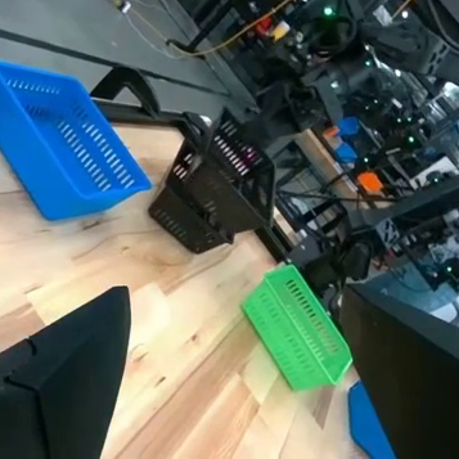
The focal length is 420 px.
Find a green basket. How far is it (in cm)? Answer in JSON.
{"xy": [298, 332], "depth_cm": 50.3}
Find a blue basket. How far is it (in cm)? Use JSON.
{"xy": [32, 138], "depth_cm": 35.9}
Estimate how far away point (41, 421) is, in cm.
6.0
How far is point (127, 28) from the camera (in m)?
3.807
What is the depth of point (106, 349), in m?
0.086
